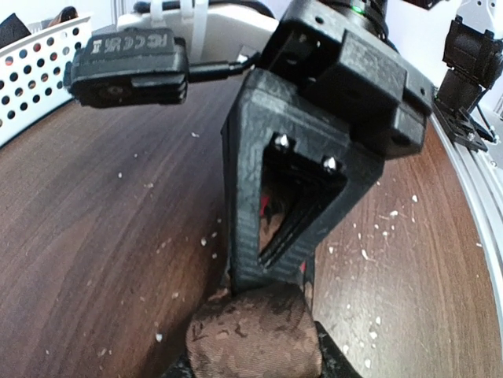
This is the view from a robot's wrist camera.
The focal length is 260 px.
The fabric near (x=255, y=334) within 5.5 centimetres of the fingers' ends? yes
